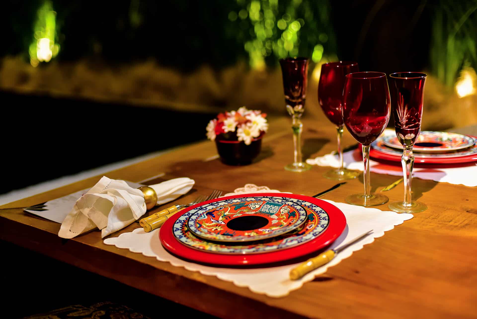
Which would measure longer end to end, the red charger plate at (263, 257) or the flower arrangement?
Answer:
The red charger plate.
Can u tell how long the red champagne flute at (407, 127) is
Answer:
0.8 ft.
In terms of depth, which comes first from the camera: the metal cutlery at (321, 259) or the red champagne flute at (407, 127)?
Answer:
The metal cutlery.
